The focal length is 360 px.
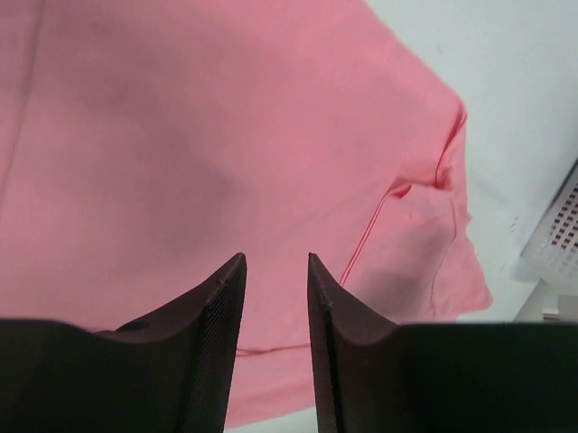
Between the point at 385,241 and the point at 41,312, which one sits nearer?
the point at 41,312

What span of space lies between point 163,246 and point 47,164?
0.245ft

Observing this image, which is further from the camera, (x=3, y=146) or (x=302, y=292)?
(x=302, y=292)

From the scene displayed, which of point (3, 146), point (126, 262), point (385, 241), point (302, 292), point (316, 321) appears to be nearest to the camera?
point (316, 321)

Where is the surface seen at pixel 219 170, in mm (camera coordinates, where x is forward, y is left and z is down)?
(210, 41, -30)

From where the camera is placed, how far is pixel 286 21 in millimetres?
193

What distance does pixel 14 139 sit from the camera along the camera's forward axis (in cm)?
15.0

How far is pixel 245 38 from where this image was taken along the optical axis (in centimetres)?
18.5

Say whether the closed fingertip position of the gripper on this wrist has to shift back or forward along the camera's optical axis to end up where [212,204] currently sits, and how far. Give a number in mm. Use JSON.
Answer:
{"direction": "forward", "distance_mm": 68}

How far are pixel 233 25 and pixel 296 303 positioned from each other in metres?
0.21

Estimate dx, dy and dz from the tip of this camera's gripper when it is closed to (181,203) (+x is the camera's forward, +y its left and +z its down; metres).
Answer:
(0.057, 0.056, -0.026)

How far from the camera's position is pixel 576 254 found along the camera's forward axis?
508 mm

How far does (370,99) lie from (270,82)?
0.08 meters

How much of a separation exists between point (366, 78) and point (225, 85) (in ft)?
0.34

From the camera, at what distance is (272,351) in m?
0.31

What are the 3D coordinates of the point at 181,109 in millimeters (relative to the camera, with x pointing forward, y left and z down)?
(183, 56, -57)

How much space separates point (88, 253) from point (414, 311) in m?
0.38

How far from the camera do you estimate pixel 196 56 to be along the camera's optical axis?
176 mm

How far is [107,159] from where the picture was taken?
174mm

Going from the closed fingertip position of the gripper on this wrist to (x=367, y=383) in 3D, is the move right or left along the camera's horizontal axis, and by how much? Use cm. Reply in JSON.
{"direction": "right", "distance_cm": 1.7}

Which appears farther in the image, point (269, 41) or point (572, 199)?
point (572, 199)

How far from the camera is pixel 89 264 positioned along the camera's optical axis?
0.19m

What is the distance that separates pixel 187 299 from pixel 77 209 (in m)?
0.12

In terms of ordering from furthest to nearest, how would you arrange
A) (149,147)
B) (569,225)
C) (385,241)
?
1. (569,225)
2. (385,241)
3. (149,147)

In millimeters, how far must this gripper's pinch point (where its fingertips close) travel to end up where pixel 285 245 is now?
118

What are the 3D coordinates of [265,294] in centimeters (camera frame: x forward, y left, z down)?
(27.8, 1.8, 5.8)

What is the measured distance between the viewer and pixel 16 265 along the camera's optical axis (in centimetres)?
17.1
